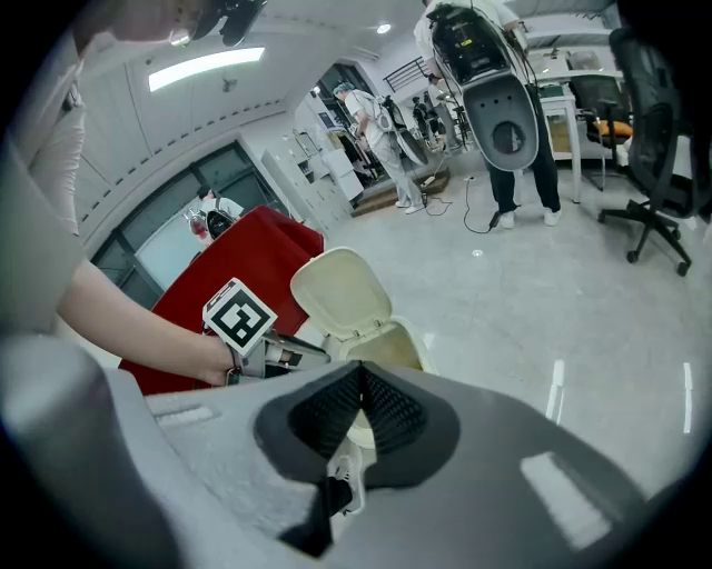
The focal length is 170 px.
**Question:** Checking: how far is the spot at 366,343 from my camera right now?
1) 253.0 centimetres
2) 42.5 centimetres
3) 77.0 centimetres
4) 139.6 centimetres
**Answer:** 2

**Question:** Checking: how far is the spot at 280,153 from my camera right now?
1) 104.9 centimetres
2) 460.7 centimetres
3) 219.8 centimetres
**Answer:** 3

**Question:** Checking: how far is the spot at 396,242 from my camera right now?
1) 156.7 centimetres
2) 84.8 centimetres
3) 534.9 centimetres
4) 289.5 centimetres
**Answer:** 1

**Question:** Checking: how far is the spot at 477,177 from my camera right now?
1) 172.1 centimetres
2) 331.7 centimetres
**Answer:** 1

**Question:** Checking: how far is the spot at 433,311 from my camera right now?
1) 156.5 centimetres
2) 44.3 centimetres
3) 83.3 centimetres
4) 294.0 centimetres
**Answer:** 3

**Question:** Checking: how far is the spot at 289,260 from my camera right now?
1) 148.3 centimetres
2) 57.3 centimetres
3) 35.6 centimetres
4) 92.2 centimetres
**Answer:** 3

